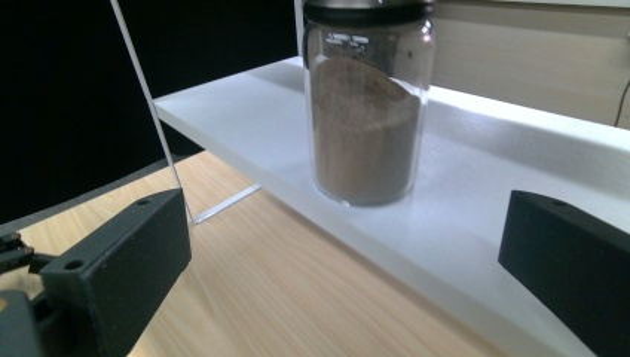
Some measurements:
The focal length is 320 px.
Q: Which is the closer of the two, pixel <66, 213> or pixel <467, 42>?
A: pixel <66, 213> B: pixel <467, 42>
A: A
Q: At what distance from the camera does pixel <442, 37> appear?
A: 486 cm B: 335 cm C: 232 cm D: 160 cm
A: D
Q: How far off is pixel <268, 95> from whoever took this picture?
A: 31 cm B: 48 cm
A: A
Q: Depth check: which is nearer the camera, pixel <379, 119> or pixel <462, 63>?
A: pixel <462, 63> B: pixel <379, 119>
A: B
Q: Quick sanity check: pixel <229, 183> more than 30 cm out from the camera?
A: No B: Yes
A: B
